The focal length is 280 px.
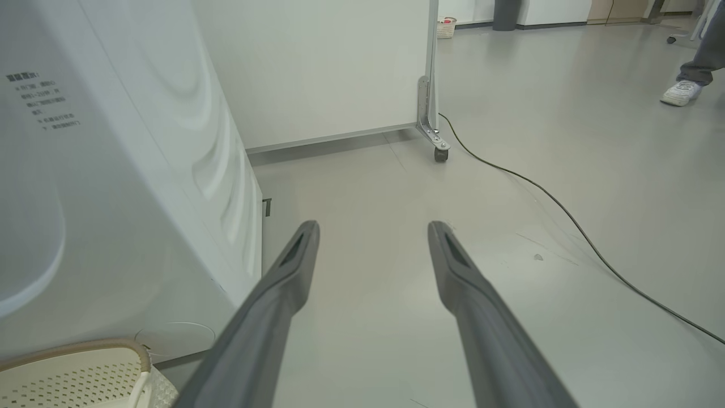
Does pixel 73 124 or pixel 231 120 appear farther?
pixel 231 120

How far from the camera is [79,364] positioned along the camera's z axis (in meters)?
0.36

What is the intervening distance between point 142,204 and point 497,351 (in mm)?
317

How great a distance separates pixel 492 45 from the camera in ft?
6.97

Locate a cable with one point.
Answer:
(576,224)

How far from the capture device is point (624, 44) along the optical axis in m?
1.95

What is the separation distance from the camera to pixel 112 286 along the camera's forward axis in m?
0.31

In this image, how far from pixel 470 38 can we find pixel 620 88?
1.39 m

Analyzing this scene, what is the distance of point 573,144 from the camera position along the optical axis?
0.93 m

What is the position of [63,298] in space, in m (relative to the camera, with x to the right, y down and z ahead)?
(-0.343, 0.111, 0.303)

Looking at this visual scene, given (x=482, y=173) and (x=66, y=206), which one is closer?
(x=66, y=206)

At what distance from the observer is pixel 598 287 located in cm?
52.3

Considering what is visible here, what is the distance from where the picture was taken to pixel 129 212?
265 millimetres

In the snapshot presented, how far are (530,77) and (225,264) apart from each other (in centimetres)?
172.3

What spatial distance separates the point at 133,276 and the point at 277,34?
649 mm

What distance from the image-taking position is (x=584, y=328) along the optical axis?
46.4cm

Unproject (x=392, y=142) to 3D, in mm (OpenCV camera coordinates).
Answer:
(112, -220, 1028)

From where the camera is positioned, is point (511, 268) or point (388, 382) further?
point (511, 268)
